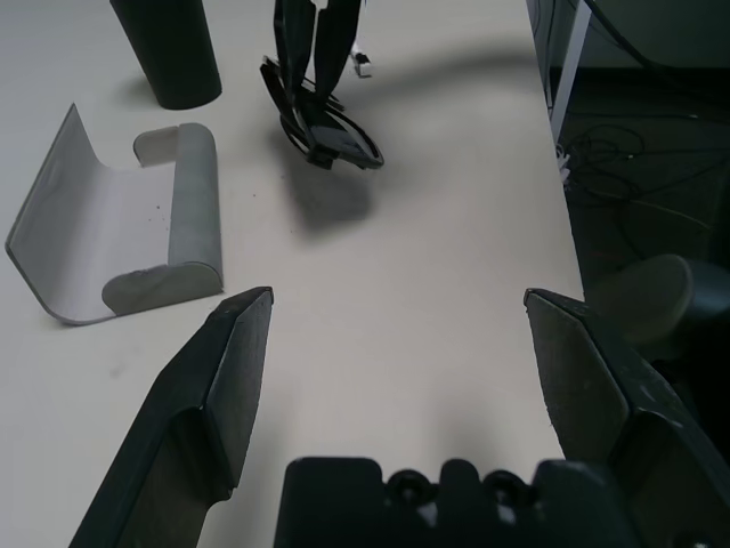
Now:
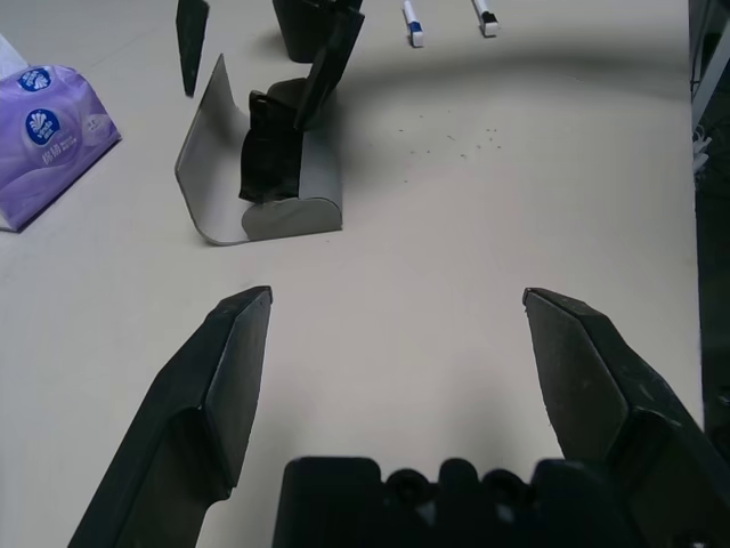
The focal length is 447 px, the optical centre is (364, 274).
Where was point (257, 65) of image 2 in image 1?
[122, 113]
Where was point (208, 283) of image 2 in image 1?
[66, 374]
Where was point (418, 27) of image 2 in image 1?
hidden
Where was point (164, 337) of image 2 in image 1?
[9, 451]
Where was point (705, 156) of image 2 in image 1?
[567, 171]
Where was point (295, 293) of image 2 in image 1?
hidden
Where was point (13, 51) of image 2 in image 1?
out of view
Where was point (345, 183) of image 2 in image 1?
[223, 243]
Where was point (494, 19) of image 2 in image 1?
[364, 62]
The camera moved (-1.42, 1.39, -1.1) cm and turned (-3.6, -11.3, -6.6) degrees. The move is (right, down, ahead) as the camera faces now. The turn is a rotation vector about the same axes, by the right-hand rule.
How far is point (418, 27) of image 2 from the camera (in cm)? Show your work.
Same point in image 1: hidden, so can't triangulate
Estimated depth ≈ 41.4 cm
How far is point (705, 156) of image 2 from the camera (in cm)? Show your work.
Same point in image 1: (567, 171)
Lens distortion: small
Without the rotation = (567, 171) rotated by (3.6, 11.3, 6.6) degrees = (704, 159)
Parallax in y = 159 − 156 = 3 px, too small to triangulate
Estimated depth ≈ 136.4 cm
